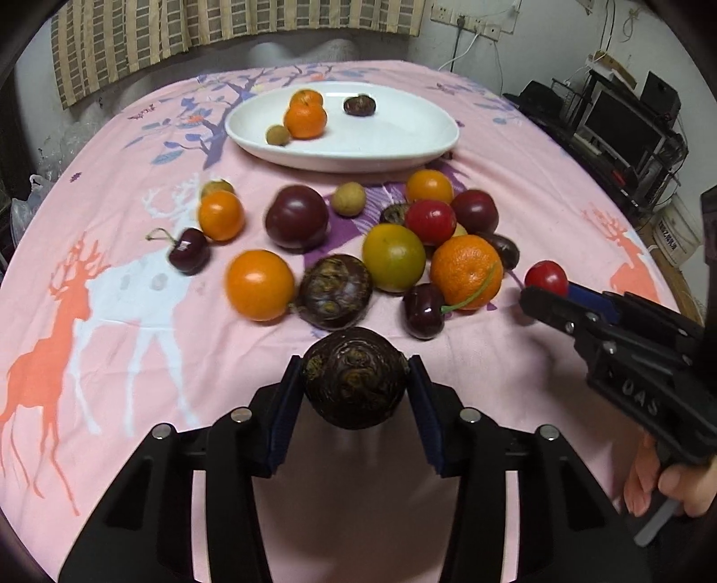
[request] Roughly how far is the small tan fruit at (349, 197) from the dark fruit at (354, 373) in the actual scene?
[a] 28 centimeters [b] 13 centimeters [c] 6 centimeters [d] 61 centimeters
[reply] b
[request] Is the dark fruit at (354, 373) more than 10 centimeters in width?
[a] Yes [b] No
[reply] b
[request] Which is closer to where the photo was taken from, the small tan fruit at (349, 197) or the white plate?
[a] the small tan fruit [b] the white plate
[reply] a
